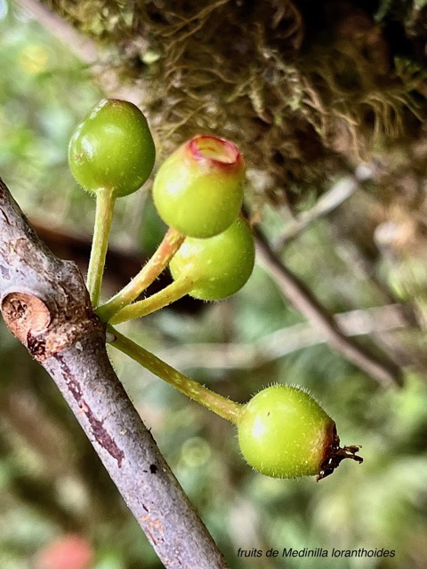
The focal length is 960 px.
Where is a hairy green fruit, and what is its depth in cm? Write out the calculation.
Pixel: (289, 435)
Edge pixels: (240, 411), (360, 461)
Span in the image = √((360 - 240)² + (461 - 411)²) = 130 px
True span ≈ 1.1 cm
Depth = focal length × true span / span in the image = 960 × 1.1 / 130 = 8.1 cm
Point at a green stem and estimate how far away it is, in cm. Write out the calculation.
Pixel: (178, 378)
Edge pixels: (108, 330), (237, 417)
Span in the image = √((237 - 108)² + (417 - 330)²) = 156 px
True span ≈ 1.3 cm
Depth = focal length × true span / span in the image = 960 × 1.3 / 156 = 8.0 cm
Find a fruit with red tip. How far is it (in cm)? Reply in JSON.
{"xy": [200, 187], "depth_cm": 7.5}
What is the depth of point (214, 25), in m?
0.115
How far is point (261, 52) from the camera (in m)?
0.117
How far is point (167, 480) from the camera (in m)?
0.080
